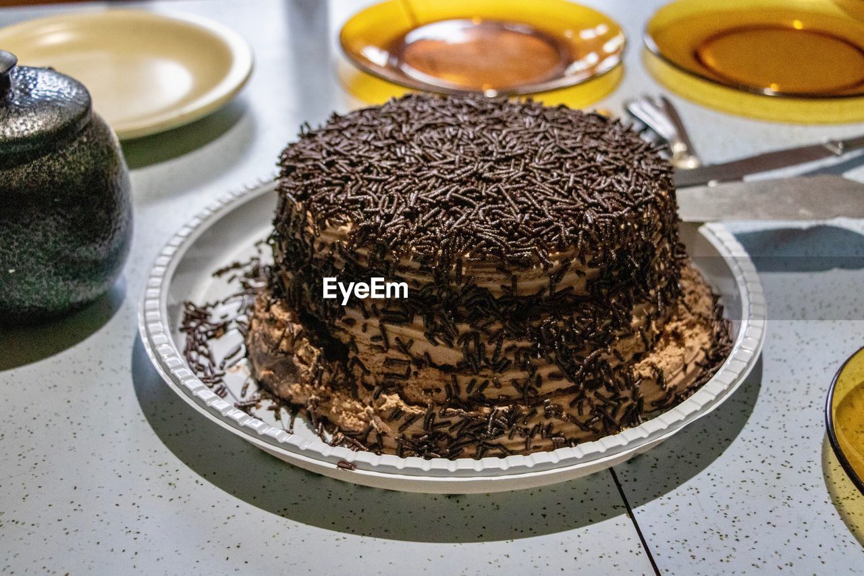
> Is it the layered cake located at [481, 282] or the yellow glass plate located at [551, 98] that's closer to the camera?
layered cake
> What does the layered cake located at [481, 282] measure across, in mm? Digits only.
206
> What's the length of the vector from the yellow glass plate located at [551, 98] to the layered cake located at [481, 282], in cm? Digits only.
35.0
